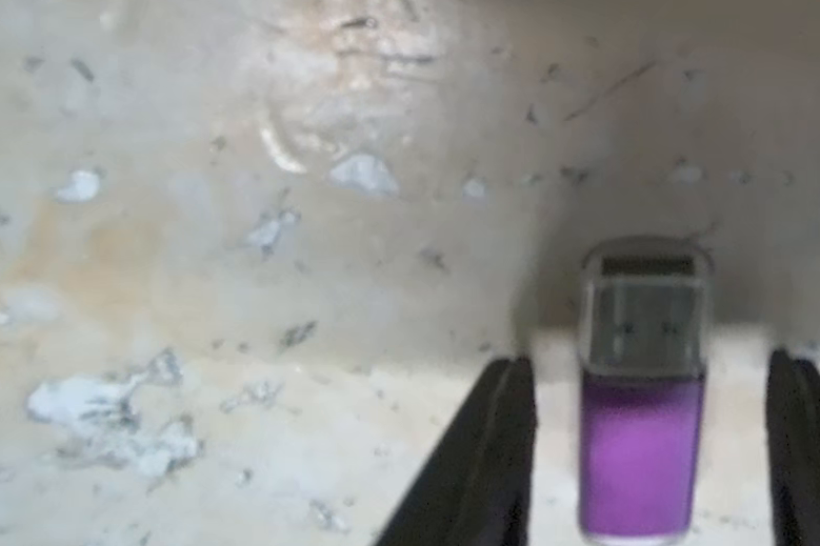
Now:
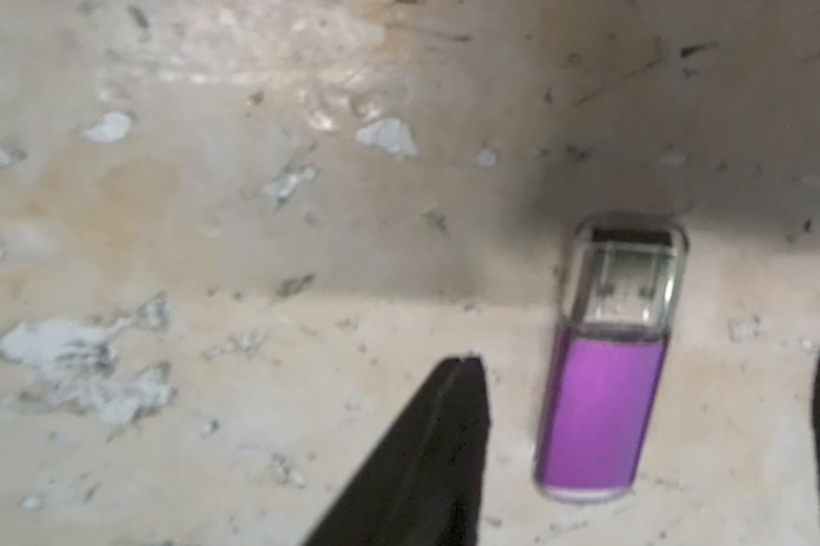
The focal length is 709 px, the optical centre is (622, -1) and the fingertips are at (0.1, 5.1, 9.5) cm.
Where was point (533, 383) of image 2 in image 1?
[567, 422]
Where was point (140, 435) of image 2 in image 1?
[177, 485]
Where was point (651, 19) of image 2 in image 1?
[631, 18]
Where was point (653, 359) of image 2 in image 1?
[691, 395]
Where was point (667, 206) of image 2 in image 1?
[688, 227]
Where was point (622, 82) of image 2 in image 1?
[613, 91]
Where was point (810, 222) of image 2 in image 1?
out of view
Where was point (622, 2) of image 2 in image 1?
[596, 1]
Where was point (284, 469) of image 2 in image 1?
[325, 515]
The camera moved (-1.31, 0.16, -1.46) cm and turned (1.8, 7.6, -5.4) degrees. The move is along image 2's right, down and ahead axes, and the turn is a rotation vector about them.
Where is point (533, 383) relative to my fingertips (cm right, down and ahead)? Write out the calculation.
In image 1: (567, 422)
Lens distortion: small
Without the rotation = (567, 422) rotated by (-1.8, -7.6, 5.4) degrees = (426, 451)
Parallax in x = 426 - 533 = -107 px
Pixels from centre = 426 - 622 = -196 px
Depth = (focal length · move right - pixels from centre · move ahead) / parallax = (709 · (-1.31) - (-196) · (-1.46)) / (-107) = (-928.79 - 286.16) / (-107) = -1214.95 / (-107) = 11.4 cm
Right of the camera ≈ -1.4 cm
Down from the camera ≈ 5.8 cm
Offset = (right, down, depth) - fingertips = (-1.4, 5.8, 11.4) - (0.1, 5.1, 9.5) = (-1.5, 0.7, 1.9) cm
Between the fingers? maybe
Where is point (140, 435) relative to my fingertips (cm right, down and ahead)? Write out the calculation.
In image 1: (177, 485)
Lens distortion: small
Without the rotation = (177, 485) rotated by (-1.8, -7.6, 5.4) degrees = (-33, 518)
Parallax in x = -33 - 140 = -173 px
Pixels from centre = -33 - 622 = -655 px
Depth = (focal length · move right - pixels from centre · move ahead) / parallax = (709 · (-1.31) - (-655) · (-1.46)) / (-173) = (-928.79 - 956.3) / (-173) = -1885.09 / (-173) = 10.9 cm
Right of the camera ≈ -7.5 cm
Down from the camera ≈ 6.3 cm
Offset = (right, down, depth) - fingertips = (-7.5, 6.3, 10.9) - (0.1, 5.1, 9.5) = (-7.6, 1.2, 1.4) cm
Between the fingers? no
